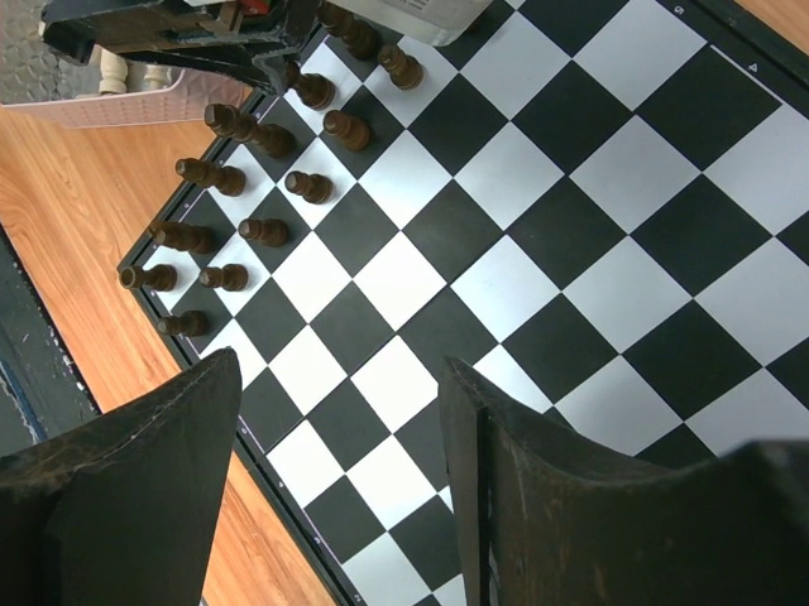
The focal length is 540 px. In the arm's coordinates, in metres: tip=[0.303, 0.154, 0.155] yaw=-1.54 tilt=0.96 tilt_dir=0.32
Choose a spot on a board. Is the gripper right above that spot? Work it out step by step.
Board: at (607, 224)
Going straight down, the gripper lands at: (447, 342)
Offset right in the picture ≈ 0.071 m
Offset up in the picture ≈ 0.051 m
Picture right, in the arm's axes = (cos(yaw), sin(yaw)) = (cos(-1.54), sin(-1.54)) = (0.031, -1.000)
Picture up, in the arm's axes = (-sin(yaw), cos(yaw)) = (1.000, 0.031)
Move = offset right × picture right + offset up × picture up = 0.071 × (0.031, -1.000) + 0.051 × (1.000, 0.031) = (0.053, -0.069) m
Target = tip + move = (0.303, 0.154) + (0.053, -0.069) = (0.356, 0.085) m
Length of the move = √(0.053² + (-0.069)²) = 0.087 m
Lined up (within 0.02 m)? 0.087 ≥ 0.02, so no
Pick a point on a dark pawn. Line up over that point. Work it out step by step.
Dark pawn: at (262, 230)
Going straight down, the gripper lands at: (447, 342)
Offset right in the picture ≈ -0.092 m
Offset up in the picture ≈ 0.058 m
Picture right, in the arm's axes = (cos(yaw), sin(yaw)) = (cos(-1.54), sin(-1.54)) = (0.031, -1.000)
Picture up, in the arm's axes = (-sin(yaw), cos(yaw)) = (1.000, 0.031)
Move = offset right × picture right + offset up × picture up = -0.092 × (0.031, -1.000) + 0.058 × (1.000, 0.031) = (0.055, 0.094) m
Target = tip + move = (0.303, 0.154) + (0.055, 0.094) = (0.358, 0.248) m
Length of the move = √(0.055² + 0.094²) = 0.109 m
Lined up to begin with (within 0.02 m)? 0.109 ≥ 0.02, so no
